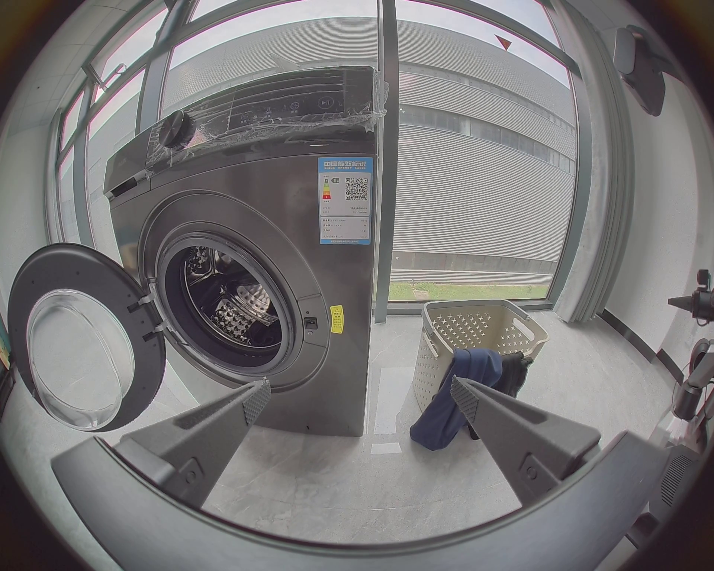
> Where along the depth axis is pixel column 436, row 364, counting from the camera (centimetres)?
47.5 centimetres
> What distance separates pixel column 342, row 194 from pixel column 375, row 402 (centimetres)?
68.1 centimetres
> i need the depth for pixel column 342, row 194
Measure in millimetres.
220 millimetres
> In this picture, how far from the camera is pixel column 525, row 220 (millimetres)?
964 millimetres
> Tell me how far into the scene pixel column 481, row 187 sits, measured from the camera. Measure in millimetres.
898 millimetres
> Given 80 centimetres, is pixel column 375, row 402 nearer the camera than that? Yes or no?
yes
